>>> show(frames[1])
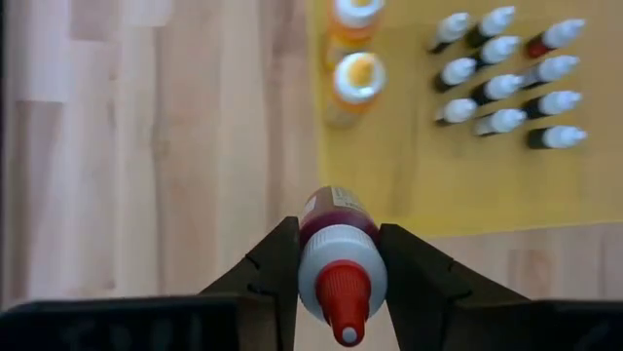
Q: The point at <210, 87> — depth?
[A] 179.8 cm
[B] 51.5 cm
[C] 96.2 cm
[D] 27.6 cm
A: D
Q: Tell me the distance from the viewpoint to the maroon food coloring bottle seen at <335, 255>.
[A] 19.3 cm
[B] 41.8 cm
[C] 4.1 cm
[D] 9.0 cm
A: D
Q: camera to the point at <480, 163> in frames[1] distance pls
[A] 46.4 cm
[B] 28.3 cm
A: B
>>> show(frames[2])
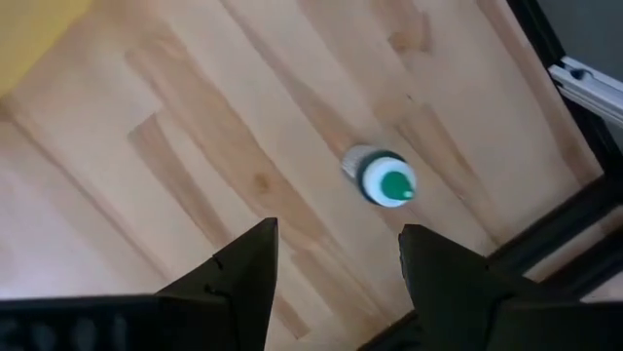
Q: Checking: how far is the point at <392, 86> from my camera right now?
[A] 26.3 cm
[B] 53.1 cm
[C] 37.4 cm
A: A
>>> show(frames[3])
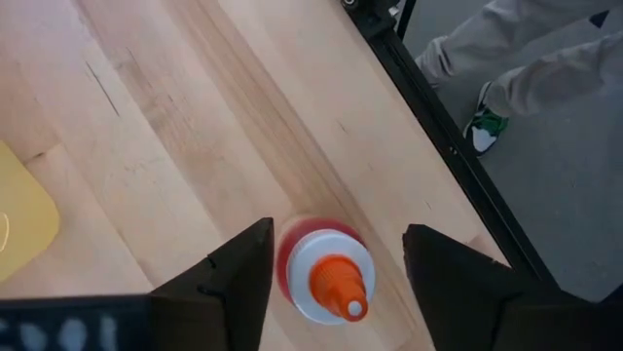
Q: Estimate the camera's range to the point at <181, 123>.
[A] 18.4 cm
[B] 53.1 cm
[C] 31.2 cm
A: A
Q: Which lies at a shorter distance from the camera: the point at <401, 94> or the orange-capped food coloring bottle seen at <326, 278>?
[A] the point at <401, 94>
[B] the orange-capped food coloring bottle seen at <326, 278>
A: B
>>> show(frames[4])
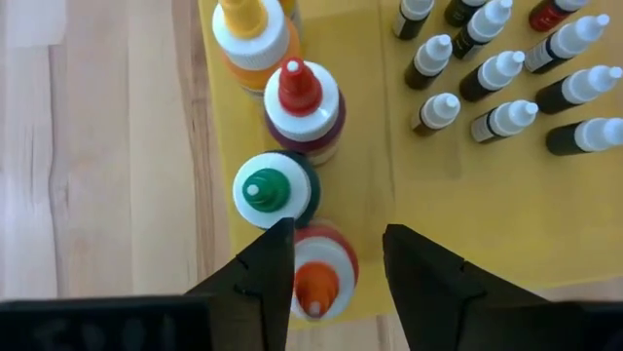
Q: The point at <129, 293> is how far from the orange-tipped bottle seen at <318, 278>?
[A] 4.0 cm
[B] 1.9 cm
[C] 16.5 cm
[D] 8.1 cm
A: C
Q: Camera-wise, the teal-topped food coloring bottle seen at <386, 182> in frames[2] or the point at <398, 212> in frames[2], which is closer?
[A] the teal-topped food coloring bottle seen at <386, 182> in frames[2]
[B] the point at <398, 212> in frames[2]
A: A
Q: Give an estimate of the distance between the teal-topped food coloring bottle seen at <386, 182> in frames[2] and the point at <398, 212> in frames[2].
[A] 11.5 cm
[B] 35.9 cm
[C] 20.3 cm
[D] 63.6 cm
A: A
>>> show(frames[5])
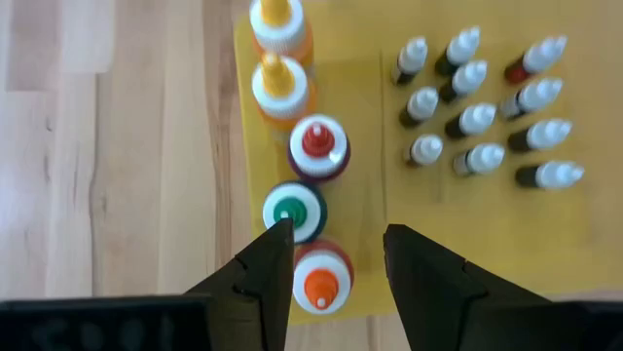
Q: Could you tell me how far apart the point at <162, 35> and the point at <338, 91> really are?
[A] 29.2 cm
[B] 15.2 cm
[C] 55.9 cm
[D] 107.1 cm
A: B
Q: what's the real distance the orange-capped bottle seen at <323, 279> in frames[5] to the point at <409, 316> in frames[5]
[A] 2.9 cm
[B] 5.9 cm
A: B
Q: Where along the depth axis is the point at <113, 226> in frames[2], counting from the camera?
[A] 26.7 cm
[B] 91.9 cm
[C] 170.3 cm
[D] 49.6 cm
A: A
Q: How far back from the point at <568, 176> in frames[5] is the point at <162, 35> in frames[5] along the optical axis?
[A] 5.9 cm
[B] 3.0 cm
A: A
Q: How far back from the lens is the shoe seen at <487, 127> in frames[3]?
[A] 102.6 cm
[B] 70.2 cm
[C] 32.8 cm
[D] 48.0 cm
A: A
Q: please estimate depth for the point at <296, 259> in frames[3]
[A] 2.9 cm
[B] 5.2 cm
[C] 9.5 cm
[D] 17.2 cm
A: C
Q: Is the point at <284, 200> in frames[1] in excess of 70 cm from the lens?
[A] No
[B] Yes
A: A
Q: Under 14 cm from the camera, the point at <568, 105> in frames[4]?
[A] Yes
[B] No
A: B
